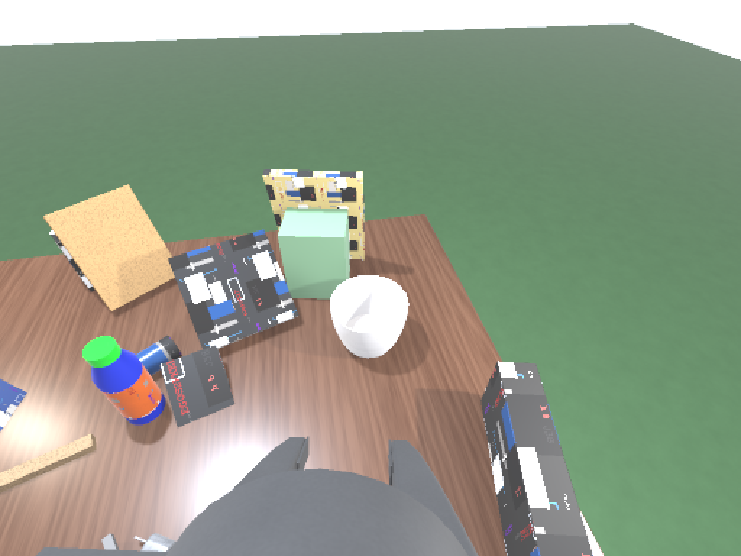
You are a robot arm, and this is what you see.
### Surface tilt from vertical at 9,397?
~22 degrees

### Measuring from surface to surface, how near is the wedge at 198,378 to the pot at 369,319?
~0.15 metres

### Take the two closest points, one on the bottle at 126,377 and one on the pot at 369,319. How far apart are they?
~0.22 metres

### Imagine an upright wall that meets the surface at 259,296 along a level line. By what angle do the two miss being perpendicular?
~37 degrees

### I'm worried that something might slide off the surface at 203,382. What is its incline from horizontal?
~27 degrees

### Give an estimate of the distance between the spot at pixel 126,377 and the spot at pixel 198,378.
~0.09 metres

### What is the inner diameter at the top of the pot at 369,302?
~0.10 metres

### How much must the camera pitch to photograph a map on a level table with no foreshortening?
~46 degrees

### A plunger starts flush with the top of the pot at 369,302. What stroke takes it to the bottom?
~0.07 metres

